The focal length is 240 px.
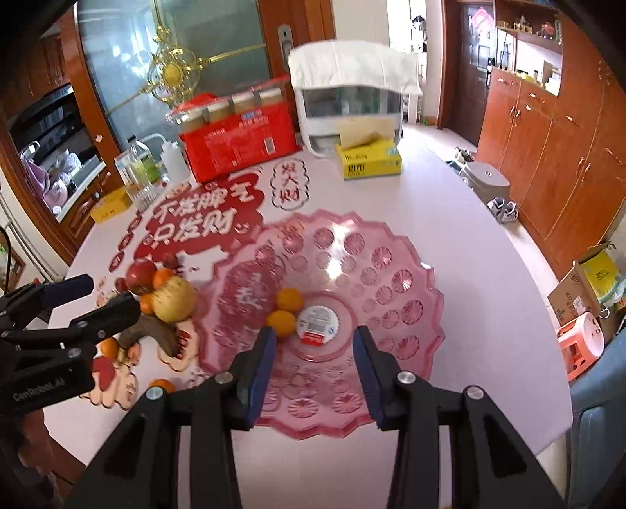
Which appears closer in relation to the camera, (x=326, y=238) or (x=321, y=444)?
(x=321, y=444)

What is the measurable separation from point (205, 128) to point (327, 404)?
1.946 ft

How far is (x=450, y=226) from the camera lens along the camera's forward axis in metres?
0.376

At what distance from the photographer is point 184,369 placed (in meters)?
0.274

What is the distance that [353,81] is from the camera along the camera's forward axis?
37.4 cm

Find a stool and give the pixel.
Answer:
(583, 345)

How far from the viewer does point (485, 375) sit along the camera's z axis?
22.3 centimetres

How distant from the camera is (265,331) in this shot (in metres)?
0.113

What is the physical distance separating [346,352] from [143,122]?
264.0 cm

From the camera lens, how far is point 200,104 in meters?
0.430

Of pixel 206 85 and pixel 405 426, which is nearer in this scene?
pixel 405 426

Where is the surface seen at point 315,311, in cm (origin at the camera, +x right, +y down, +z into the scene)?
(0.2, 5.5, 30.6)

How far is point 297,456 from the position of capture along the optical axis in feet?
0.666

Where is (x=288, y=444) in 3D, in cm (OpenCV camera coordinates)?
(-2.7, 19.4, 21.2)

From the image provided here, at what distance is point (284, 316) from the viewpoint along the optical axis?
0.910 feet

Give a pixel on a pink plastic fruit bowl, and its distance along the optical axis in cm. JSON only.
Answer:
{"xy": [376, 266], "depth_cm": 30.1}

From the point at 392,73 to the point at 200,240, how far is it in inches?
21.23

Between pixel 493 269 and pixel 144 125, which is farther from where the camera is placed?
pixel 144 125

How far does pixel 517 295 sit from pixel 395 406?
36.7 centimetres

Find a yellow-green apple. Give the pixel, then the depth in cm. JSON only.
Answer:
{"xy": [174, 299], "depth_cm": 28.7}
